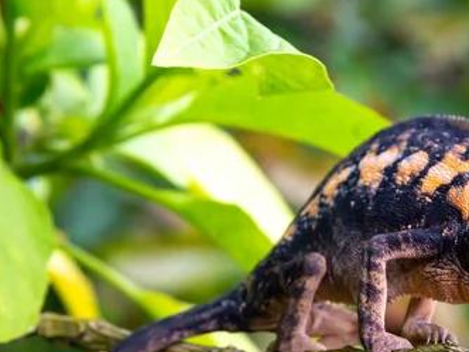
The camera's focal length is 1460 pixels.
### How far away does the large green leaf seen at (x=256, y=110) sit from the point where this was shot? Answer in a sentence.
The large green leaf seen at (x=256, y=110) appears at a camera distance of 21.3 inches.

